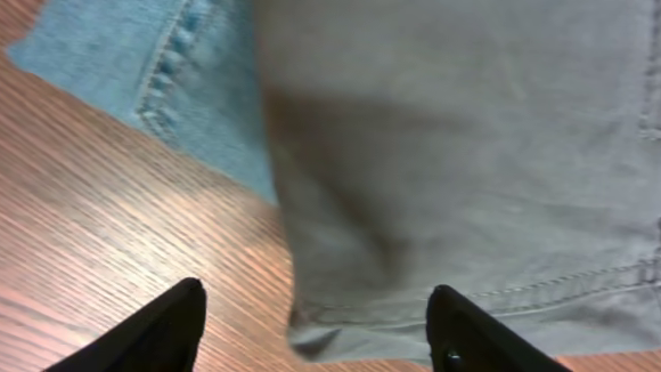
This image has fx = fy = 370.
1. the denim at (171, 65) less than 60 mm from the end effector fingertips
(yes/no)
No
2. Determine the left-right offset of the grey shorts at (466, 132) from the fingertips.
75 mm to the right
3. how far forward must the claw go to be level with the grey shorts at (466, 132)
105 mm
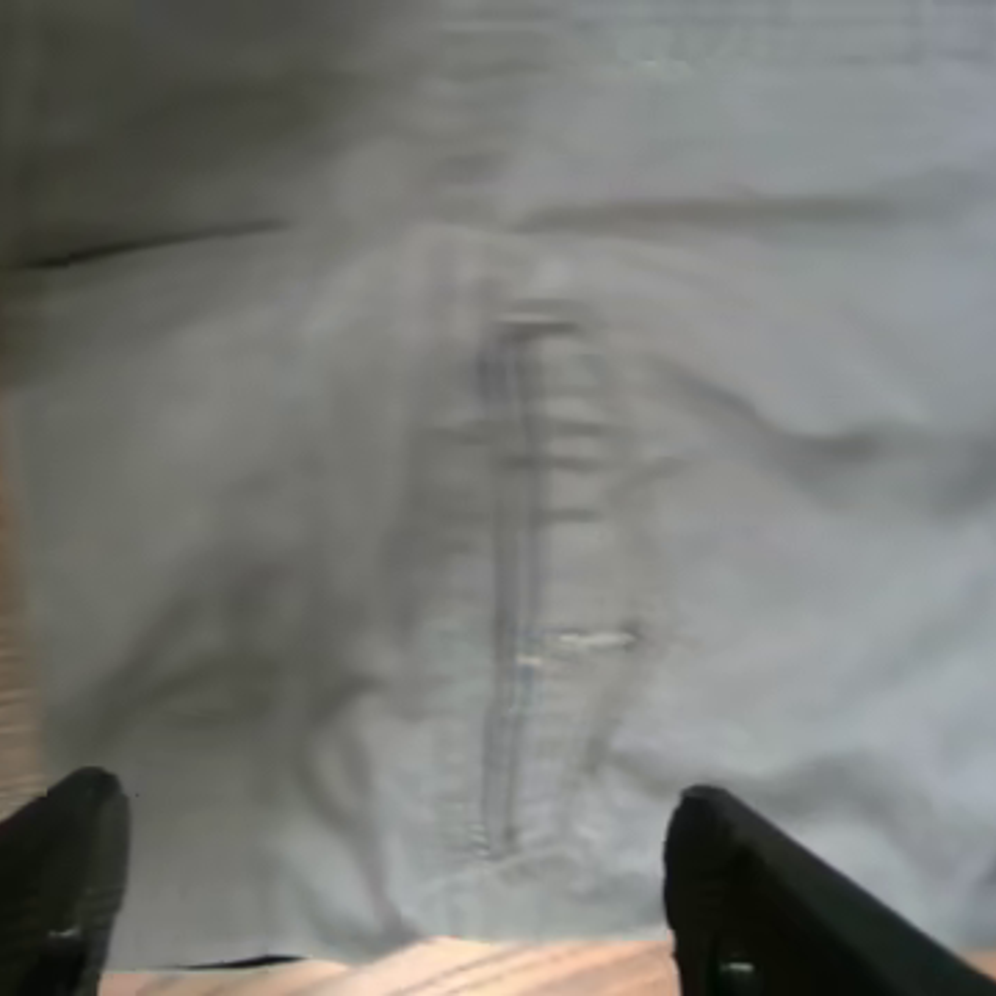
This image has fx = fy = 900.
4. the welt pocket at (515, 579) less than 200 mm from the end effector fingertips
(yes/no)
Yes
